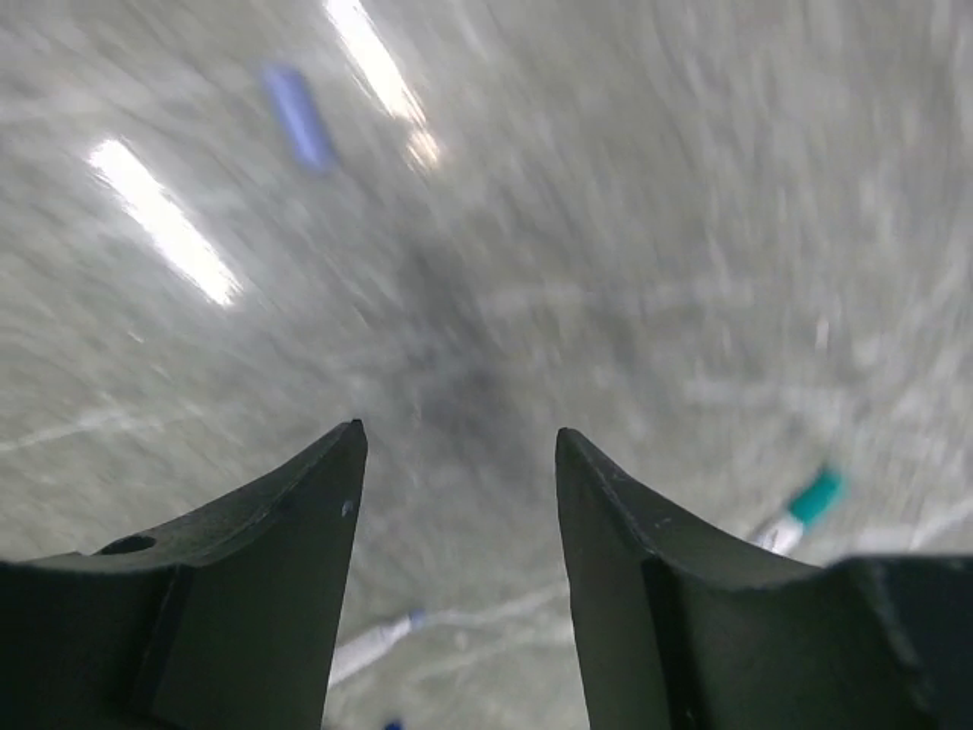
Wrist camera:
Can the hand, opened 3 centimeters, get around the blue cap? Write 1 for yes and 0 for no.

1

What depth does the camera see the blue cap at, in cm?

19.2 centimeters.

